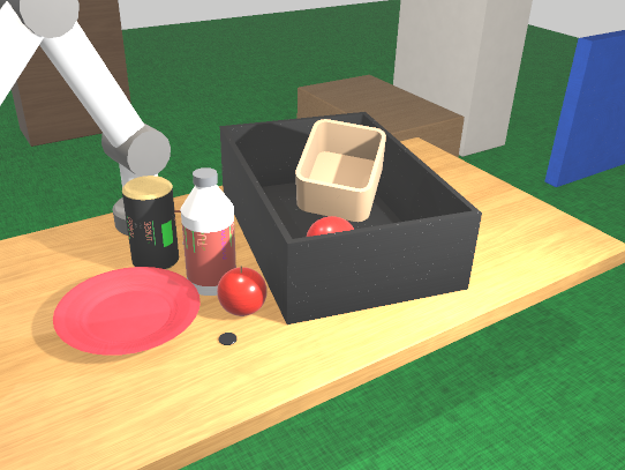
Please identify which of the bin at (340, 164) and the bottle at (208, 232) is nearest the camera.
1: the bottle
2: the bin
1: the bottle
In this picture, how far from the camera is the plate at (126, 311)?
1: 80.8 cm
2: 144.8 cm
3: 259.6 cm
1: 80.8 cm
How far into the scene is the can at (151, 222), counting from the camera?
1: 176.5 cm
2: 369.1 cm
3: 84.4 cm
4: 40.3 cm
3: 84.4 cm
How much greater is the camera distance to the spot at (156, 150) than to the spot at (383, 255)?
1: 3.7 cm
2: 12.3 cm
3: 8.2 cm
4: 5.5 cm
2: 12.3 cm
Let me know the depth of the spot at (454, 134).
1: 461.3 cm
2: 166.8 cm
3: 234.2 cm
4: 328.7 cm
3: 234.2 cm
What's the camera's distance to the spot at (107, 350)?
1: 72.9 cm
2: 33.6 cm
1: 72.9 cm
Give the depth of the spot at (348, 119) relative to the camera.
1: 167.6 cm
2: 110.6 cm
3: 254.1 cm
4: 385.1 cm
2: 110.6 cm
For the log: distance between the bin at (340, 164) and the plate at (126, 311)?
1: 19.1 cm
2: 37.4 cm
2: 37.4 cm
